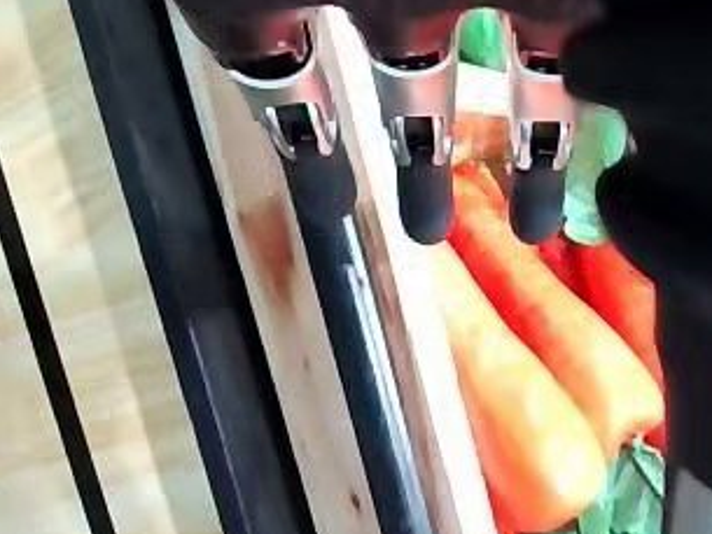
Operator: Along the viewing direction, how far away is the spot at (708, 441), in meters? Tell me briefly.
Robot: Depth: 0.063 m.
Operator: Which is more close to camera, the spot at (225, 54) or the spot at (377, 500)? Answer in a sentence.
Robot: That would be the spot at (225, 54).
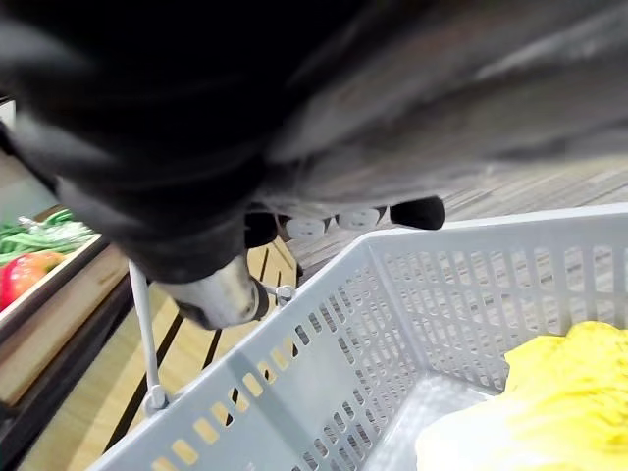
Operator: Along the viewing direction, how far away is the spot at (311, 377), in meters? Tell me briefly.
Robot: Depth: 0.270 m.
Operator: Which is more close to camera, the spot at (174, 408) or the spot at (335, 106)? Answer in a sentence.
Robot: That would be the spot at (335, 106).
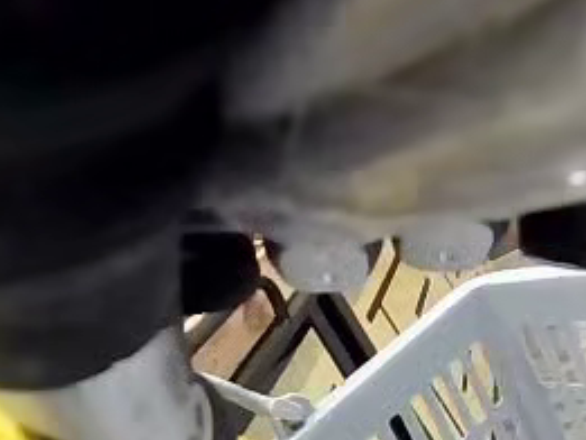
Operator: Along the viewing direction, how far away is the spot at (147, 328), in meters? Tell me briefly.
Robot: Depth: 0.079 m.
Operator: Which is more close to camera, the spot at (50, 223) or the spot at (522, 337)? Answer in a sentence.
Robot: That would be the spot at (50, 223).
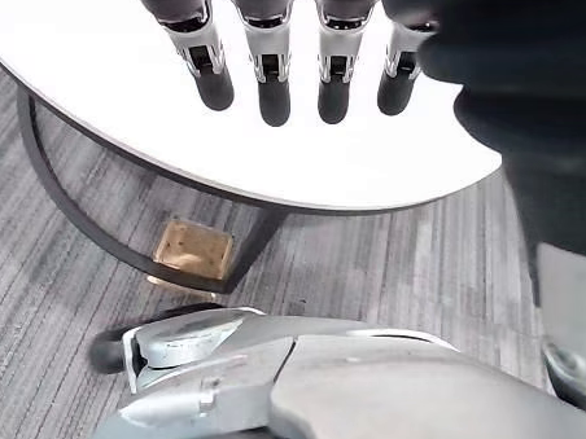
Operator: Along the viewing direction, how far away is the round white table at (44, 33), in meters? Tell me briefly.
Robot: Depth: 0.264 m.
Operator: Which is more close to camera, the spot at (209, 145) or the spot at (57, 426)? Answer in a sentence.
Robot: That would be the spot at (209, 145).
